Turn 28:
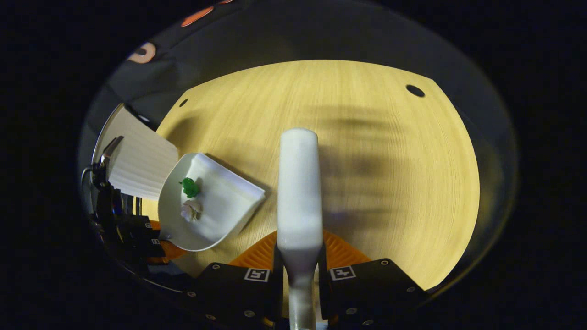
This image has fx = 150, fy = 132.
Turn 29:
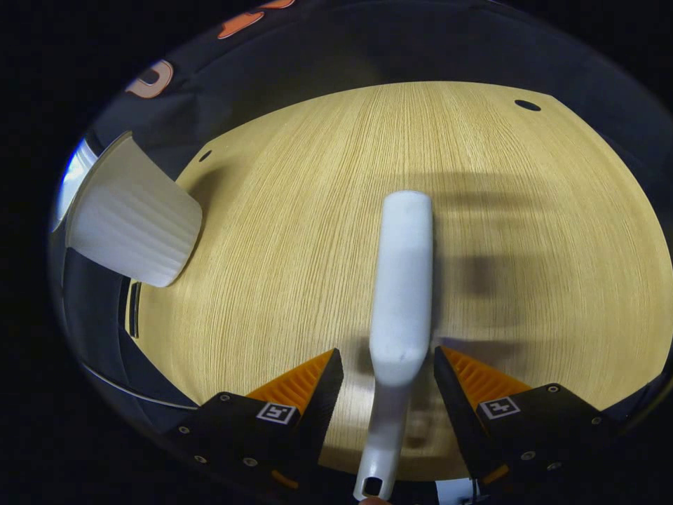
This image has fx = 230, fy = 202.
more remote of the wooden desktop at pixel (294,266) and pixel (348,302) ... wooden desktop at pixel (294,266)
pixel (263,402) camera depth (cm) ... 7.2
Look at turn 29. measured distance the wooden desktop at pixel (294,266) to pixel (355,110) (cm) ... 28.7
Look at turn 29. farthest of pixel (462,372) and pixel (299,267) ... pixel (299,267)
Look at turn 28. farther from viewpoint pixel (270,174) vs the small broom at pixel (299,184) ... pixel (270,174)
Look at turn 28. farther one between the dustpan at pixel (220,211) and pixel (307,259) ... dustpan at pixel (220,211)
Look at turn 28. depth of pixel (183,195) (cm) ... 23.3
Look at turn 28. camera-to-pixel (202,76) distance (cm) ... 34.9
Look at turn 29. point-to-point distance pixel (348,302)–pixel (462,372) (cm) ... 9.5
